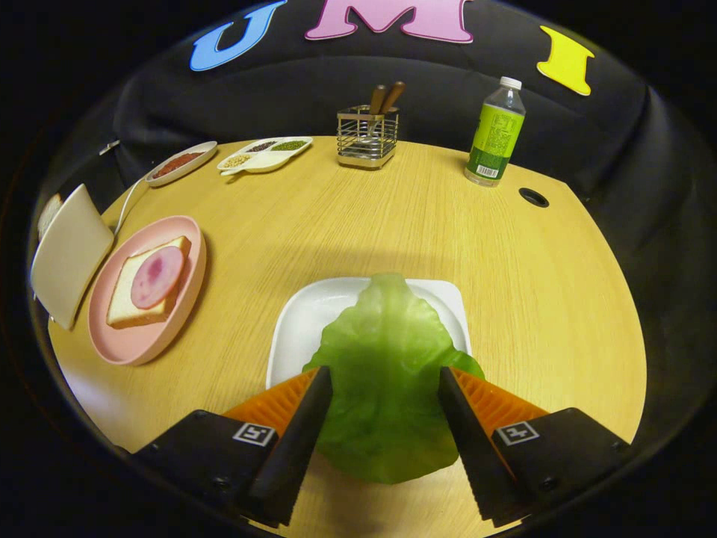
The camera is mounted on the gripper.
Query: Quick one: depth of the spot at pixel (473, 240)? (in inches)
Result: 9.2 in
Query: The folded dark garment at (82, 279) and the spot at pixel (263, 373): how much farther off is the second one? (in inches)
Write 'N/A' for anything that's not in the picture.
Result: N/A
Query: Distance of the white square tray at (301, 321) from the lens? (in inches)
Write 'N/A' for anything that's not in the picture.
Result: 6.9 in
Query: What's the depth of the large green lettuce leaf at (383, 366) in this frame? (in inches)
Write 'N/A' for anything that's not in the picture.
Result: 5.2 in
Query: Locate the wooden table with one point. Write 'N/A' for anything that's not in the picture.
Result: (390, 217)
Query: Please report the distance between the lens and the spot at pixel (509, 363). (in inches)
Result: 5.7 in
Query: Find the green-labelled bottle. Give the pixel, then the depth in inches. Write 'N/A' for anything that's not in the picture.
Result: (495, 134), 9.5 in
